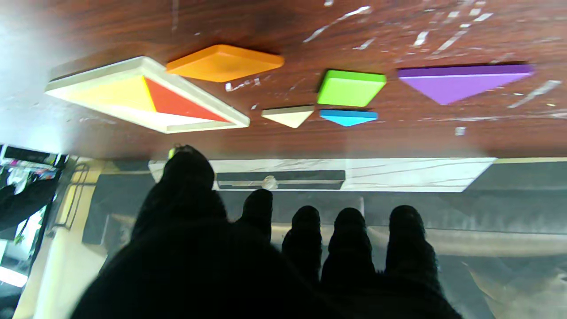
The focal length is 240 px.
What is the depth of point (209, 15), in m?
0.150
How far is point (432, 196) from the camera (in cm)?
53.9
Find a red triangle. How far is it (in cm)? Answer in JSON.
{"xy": [170, 103], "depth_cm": 25.3}
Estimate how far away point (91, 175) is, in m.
0.904
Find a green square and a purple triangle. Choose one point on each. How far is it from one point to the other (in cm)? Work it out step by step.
Green square: at (349, 87), depth ≈ 21.2 cm
Purple triangle: at (448, 84), depth ≈ 20.0 cm
Gap across the image ≈ 8.0 cm
Depth gap = 21.2 - 20.0 = 1.2 cm
Distance = √(gap across the image² + depth gap²) = √(8.0² + 1.2²) = 8.1 cm
